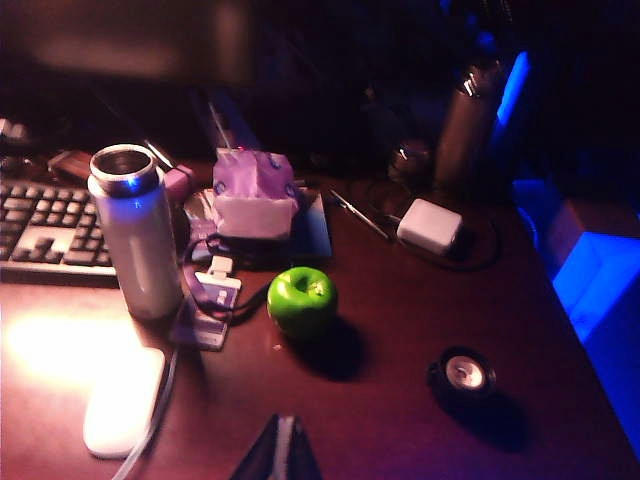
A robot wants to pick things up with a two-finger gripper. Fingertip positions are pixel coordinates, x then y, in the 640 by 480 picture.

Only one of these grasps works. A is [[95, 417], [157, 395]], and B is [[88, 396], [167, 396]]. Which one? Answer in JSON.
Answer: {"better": "B", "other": "too_narrow"}

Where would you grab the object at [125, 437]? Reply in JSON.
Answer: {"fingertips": [[83, 402], [171, 398]]}

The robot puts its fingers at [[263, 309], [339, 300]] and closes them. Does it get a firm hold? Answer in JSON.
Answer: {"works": true}

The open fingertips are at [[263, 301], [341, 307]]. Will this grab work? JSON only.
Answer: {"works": true}

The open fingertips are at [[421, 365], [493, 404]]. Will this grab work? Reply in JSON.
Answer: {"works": true}

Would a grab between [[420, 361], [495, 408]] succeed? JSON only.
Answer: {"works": true}

